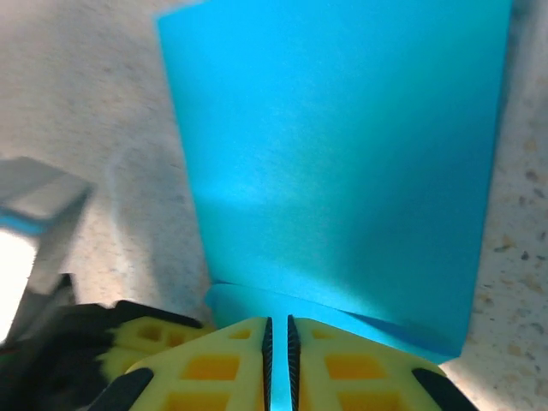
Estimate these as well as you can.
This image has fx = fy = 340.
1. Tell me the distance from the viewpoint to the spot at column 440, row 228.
Around 8.4 centimetres
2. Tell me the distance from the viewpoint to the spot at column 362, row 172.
Around 9.5 centimetres
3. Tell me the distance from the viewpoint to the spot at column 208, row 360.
Around 6.9 centimetres
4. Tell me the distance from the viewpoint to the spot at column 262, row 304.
Around 13.4 centimetres
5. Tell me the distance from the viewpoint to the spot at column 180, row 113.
Around 13.8 centimetres
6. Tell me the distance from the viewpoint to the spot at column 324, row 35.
Around 9.2 centimetres
